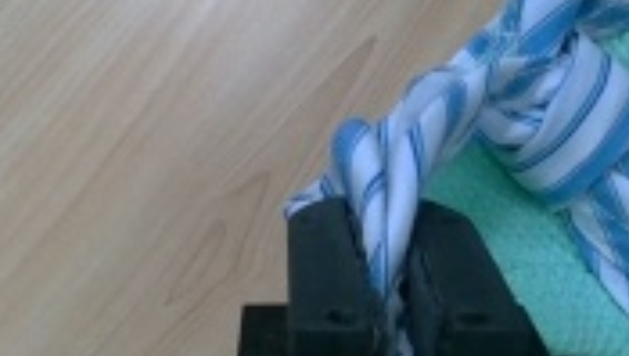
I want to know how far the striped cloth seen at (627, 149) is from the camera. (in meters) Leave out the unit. 0.106
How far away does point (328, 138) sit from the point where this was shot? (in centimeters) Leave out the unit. 29.5
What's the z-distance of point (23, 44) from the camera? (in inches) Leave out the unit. 14.1
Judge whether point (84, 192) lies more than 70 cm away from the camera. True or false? false
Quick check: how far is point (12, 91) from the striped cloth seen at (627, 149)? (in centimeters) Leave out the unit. 29.8
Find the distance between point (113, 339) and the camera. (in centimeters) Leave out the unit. 27.2
